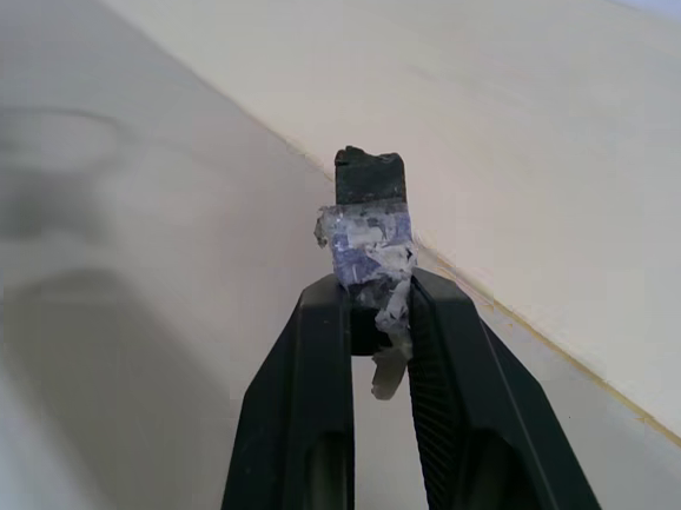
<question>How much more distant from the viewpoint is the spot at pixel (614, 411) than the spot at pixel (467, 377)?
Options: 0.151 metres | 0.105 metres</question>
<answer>0.151 metres</answer>
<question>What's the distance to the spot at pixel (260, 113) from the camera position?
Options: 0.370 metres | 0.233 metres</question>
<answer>0.370 metres</answer>
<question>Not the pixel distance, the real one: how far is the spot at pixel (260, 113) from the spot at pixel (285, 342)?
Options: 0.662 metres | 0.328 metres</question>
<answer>0.328 metres</answer>
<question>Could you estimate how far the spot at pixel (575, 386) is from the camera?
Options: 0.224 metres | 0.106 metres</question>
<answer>0.224 metres</answer>
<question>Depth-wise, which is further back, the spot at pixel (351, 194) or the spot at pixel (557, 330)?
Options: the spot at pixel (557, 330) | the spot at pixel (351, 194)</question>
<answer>the spot at pixel (557, 330)</answer>
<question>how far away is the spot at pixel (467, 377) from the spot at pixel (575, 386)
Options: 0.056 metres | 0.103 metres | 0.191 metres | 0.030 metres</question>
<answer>0.191 metres</answer>
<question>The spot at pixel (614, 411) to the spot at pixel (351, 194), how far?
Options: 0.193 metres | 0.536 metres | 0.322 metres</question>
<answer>0.193 metres</answer>
